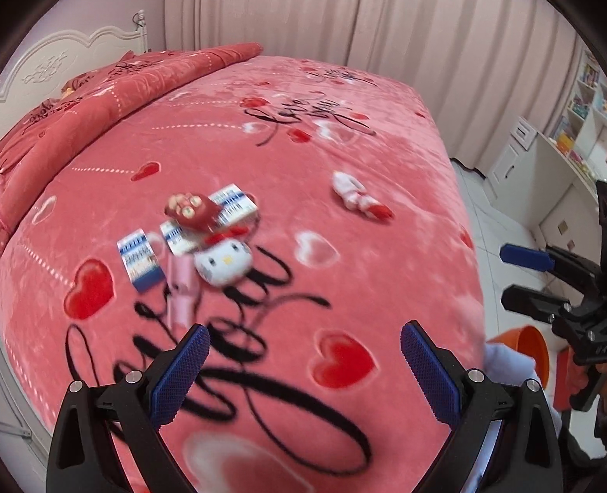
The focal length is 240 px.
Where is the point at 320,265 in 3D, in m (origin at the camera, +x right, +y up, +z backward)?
(0.018, -0.020, -0.252)

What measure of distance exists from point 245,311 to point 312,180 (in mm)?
214

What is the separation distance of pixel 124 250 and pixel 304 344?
8.52 inches

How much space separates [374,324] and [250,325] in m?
0.12

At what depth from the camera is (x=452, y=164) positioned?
5.230ft

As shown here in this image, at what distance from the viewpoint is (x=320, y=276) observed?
24.4 cm

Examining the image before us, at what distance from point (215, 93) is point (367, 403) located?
84.6 centimetres

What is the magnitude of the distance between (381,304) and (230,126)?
0.45m

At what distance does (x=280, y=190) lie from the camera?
0.32m

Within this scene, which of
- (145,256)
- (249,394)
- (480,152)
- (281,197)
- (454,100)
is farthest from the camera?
(480,152)

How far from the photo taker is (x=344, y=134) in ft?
1.51

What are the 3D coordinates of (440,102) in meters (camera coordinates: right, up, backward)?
(0.984, 1.070, -1.297)

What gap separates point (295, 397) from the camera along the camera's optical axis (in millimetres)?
169

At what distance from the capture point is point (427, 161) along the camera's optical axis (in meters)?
0.44

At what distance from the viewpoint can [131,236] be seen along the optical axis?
22.5 centimetres

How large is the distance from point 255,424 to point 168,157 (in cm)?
43.0

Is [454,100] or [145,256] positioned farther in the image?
[454,100]

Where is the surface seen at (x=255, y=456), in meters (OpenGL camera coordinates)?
(-0.039, -0.166, -0.132)

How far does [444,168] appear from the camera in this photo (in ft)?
1.48

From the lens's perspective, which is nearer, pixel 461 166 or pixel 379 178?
pixel 379 178

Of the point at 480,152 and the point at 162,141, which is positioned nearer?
the point at 162,141

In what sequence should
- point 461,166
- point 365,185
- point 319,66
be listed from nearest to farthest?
point 365,185, point 319,66, point 461,166

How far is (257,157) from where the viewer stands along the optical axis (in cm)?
37.2
